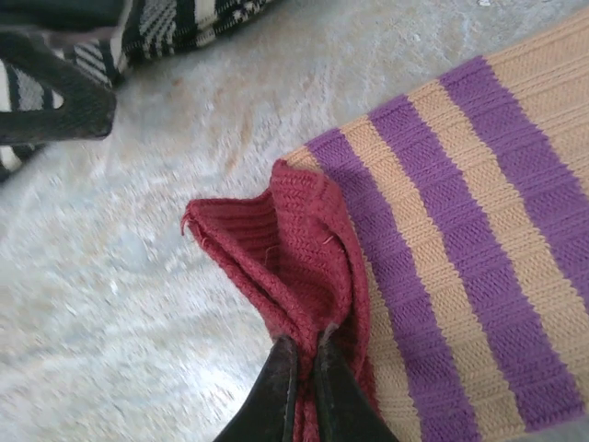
The depth of the spot at 551,32 is 10.5 centimeters.
The spot at 357,90 lies at roughly 12.5 centimeters from the camera.
Out of the spot at 545,83 and the spot at 82,339, the one further from the camera is the spot at 82,339.
The range from the camera to the spot at 224,341 is 12.1 centimeters.
Of the spot at 271,295 and the spot at 103,48, the one in front from the camera's view is the spot at 271,295.
The spot at 224,341 and the spot at 82,339 sit about 6.8 centimeters from each other.
